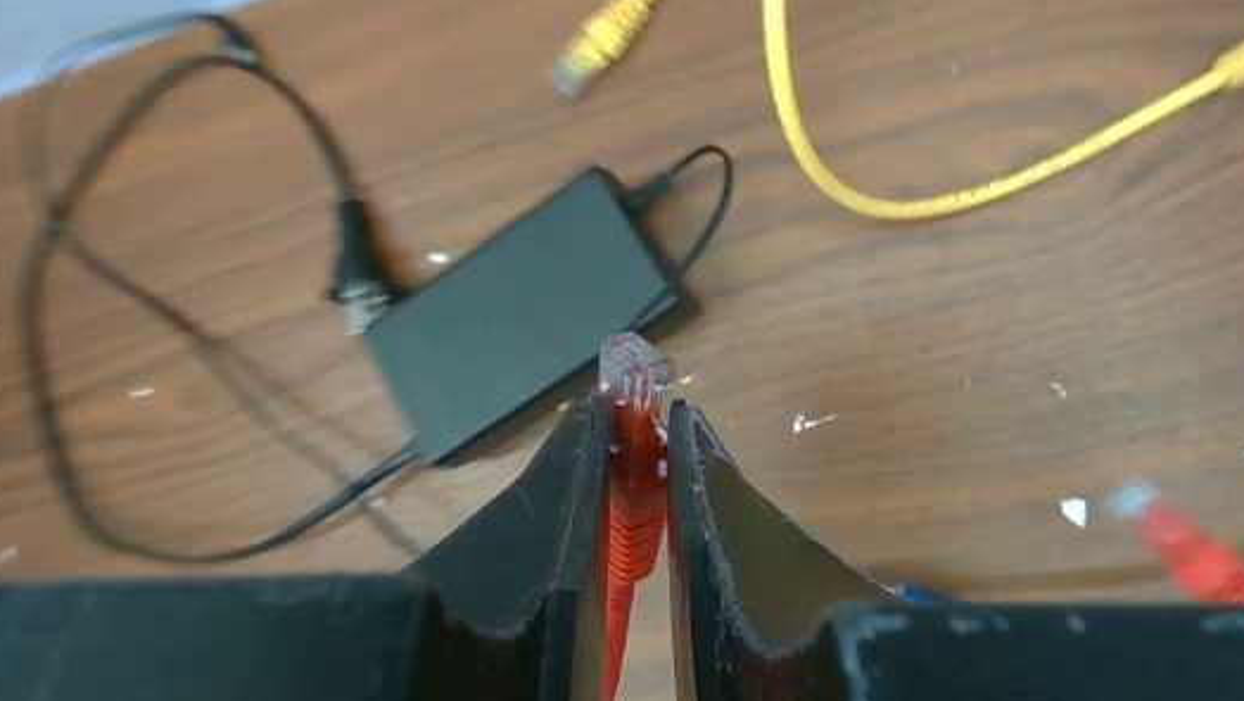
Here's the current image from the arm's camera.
Would you mind estimating how wide the small black adapter is in inches?
Answer: Around 2 inches
How far is it from the small black adapter at x=521, y=314 over to the red plug at x=1207, y=564 in inches?
Answer: Around 9 inches
Please estimate the real-world length of the small black adapter, taking its longest visible dimension. Use inches.
Answer: Around 4 inches
Quick one: depth of the red plug at x=1207, y=564 in inches?
Answer: Around 11 inches
